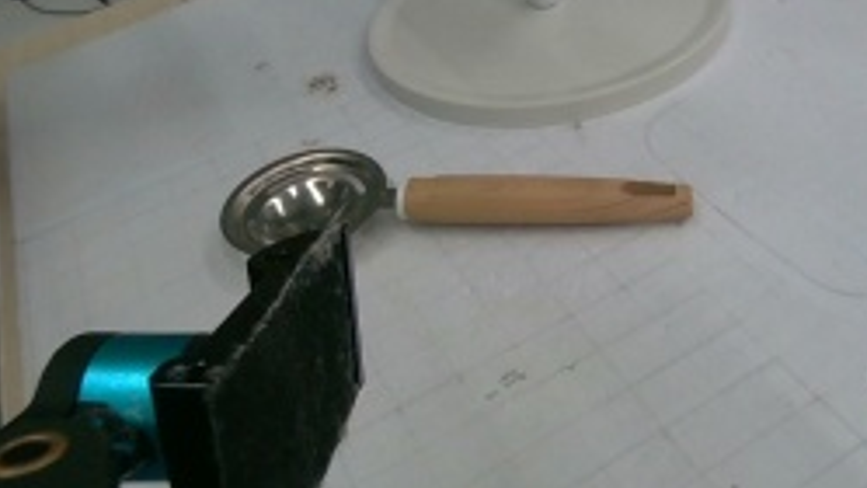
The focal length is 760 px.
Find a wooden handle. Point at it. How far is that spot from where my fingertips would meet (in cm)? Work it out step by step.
Where the fingertips would meet: at (600, 286), depth ≈ 11.2 cm
Wooden handle: at (464, 200), depth ≈ 31.3 cm
Forward = object depth - fingertip depth = 31.3 - 11.2 = 20.1 cm
Right of the fingertips ≈ -4.0 cm
Down from the fingertips ≈ -2.4 cm
Total distance = √(forward² + right² + down²) = √(20.1² + (-4.0)² + (-2.4)²) = 20.6 cm
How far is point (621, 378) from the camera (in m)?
0.26
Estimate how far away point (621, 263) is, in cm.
30.0
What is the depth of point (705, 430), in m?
0.24
